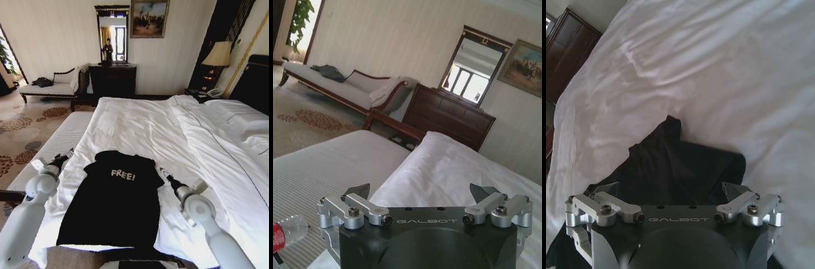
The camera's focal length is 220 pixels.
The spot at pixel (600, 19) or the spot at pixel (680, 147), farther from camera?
The spot at pixel (600, 19)
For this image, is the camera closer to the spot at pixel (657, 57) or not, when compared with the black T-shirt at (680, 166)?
No
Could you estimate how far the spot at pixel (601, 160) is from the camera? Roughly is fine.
24 in
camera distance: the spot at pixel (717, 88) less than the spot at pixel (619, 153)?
Yes
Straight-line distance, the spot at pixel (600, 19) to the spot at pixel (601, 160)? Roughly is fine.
119 in
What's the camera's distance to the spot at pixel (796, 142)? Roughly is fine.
11 in
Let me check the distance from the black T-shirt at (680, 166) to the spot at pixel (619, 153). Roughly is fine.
10 in
